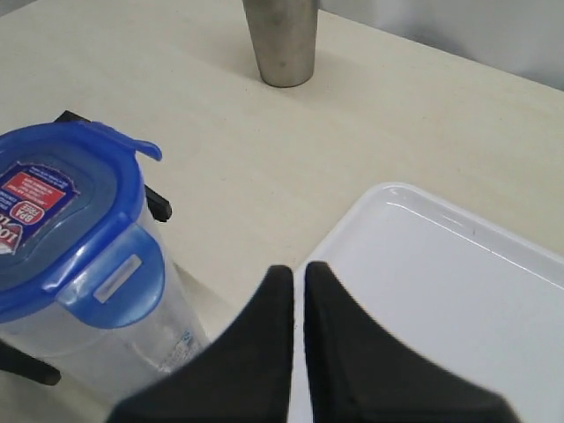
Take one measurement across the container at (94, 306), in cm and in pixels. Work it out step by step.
Actual span ≈ 14.5 cm
Opposite edges: (51, 123), (117, 399)
Span in pixels = √((117 - 51)² + (399 - 123)²) = 284 px
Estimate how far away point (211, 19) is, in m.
0.616
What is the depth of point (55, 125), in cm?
19.5
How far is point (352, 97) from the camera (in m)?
0.484
